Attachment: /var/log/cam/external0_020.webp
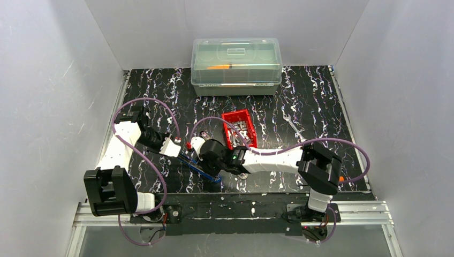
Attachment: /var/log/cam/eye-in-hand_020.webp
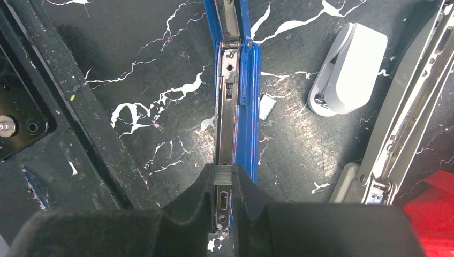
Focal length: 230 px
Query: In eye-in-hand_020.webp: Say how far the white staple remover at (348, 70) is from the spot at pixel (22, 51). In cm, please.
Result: About 27.1 cm
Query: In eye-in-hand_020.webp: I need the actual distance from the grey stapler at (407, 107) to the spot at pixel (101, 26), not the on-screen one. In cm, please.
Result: About 24.4 cm
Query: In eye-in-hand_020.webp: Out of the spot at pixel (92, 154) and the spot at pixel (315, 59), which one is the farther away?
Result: The spot at pixel (92, 154)
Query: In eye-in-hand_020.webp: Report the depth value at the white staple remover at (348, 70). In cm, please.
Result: About 14.0 cm
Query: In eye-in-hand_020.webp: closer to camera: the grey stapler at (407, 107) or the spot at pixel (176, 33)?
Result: The grey stapler at (407, 107)
